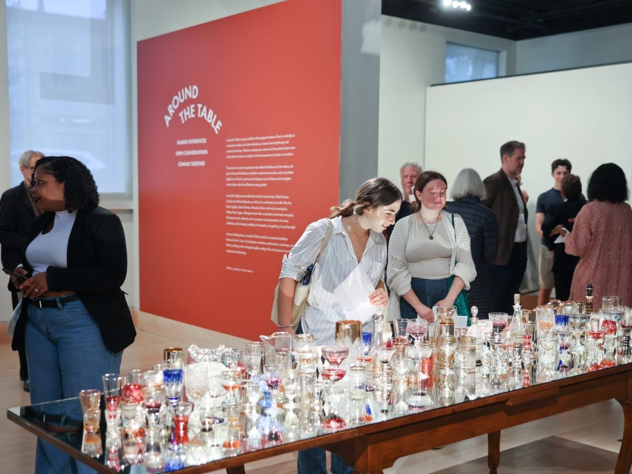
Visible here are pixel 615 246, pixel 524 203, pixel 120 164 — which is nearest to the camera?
pixel 615 246

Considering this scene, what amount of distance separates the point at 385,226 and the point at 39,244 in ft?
4.60

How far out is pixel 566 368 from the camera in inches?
109

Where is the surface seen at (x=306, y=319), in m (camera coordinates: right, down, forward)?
(-0.04, 0.36, 3.29)

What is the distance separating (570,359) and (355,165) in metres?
2.73

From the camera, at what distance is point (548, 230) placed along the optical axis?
254 inches

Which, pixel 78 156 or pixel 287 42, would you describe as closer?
pixel 287 42

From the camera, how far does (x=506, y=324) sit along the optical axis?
295 cm

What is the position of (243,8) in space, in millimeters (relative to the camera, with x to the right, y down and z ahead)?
(-598, -1874, 6176)

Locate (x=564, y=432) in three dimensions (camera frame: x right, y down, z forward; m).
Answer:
(1.46, 1.15, 4.36)

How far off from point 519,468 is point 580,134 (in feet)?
17.6

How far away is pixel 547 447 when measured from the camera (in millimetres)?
4100

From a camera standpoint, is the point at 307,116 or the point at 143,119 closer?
the point at 307,116

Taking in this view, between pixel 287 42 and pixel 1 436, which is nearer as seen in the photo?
pixel 1 436

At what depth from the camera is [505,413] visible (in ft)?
8.33

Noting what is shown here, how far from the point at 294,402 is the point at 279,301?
121cm

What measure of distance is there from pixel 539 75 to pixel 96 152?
16.5 ft

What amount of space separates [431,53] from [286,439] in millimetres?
8427

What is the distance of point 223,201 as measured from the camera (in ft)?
21.1

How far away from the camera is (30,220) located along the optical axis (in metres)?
5.32

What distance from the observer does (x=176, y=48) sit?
6968 millimetres

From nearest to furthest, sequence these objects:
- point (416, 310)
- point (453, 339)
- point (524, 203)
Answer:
point (453, 339)
point (416, 310)
point (524, 203)

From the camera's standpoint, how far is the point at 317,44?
533 centimetres
